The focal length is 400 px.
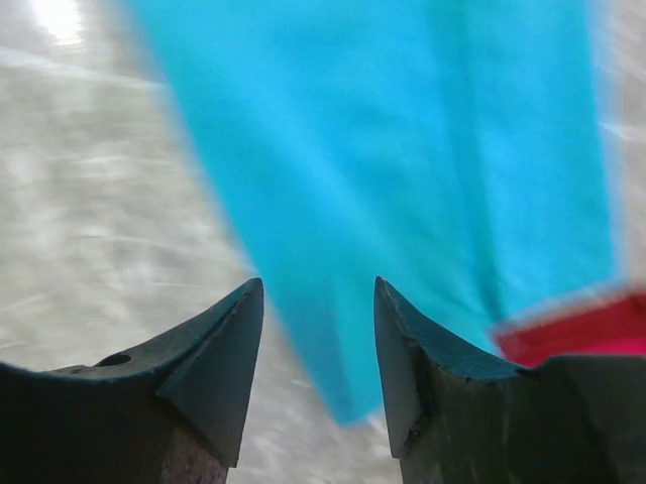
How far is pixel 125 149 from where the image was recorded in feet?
0.606

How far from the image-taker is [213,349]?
89 millimetres

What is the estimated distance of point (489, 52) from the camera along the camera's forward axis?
0.665ft

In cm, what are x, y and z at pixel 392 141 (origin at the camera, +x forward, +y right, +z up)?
(20.9, 3.2, 5.2)

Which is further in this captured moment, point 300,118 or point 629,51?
point 629,51

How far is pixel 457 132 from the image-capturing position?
21.5 cm

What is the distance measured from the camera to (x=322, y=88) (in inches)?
7.60

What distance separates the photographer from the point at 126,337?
21.5 centimetres

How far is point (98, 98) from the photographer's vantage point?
176 millimetres

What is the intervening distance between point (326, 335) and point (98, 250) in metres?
0.132

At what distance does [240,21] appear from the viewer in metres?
0.176

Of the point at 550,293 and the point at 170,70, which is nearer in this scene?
the point at 170,70

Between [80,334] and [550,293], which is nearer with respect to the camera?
[80,334]

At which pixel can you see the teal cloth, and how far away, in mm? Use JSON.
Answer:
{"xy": [404, 151], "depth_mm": 213}

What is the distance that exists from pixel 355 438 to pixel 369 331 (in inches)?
3.45

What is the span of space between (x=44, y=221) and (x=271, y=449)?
0.631ft

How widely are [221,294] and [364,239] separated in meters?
0.085

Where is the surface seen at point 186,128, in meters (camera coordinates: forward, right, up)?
(0.186, -0.068, 0.053)
